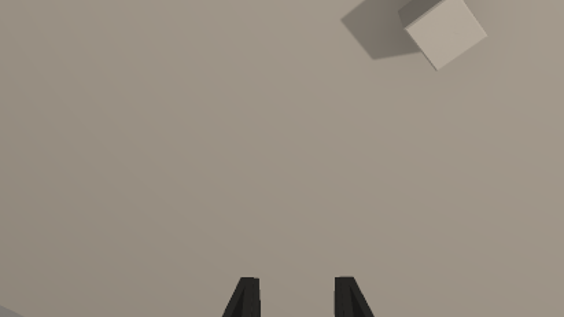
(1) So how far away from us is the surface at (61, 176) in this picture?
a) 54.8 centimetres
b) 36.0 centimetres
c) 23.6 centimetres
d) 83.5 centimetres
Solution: b
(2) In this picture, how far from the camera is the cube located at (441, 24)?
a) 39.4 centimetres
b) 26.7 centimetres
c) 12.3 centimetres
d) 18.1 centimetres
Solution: b
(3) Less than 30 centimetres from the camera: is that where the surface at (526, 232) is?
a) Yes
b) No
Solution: b
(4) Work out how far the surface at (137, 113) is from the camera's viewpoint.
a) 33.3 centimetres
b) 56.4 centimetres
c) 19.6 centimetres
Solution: a
